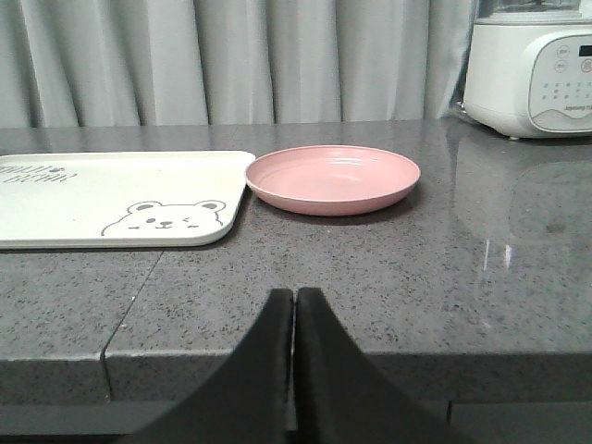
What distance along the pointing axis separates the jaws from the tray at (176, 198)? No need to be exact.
385 mm.
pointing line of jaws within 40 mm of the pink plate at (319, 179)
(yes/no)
No.
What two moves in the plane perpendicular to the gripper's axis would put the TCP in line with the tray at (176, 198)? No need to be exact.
Left by 131 mm and down by 105 mm.
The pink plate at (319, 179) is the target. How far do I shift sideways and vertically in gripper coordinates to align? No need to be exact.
Right by 32 mm and down by 96 mm.
